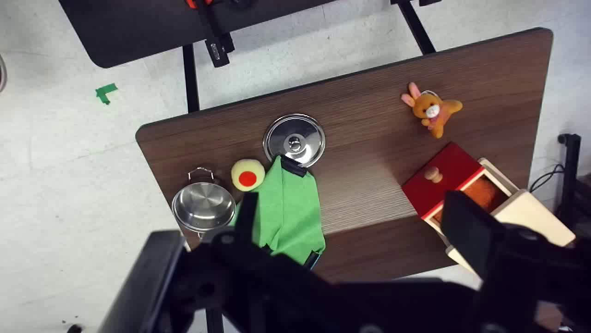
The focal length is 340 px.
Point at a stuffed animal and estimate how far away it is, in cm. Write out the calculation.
Pixel: (434, 110)
Endpoints: (410, 92), (448, 120)
Size in pixels = √((448 - 410)² + (120 - 92)²) = 47 px
Real size ≈ 7.3 cm
Distance from the camera = focal length · real size / size in pixels = 340 · 7.3 / 47 = 52.8 cm
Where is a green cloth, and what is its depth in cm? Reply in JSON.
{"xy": [288, 227], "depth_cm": 60.0}
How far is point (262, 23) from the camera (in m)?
1.113
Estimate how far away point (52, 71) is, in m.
1.095
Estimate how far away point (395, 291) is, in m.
0.088
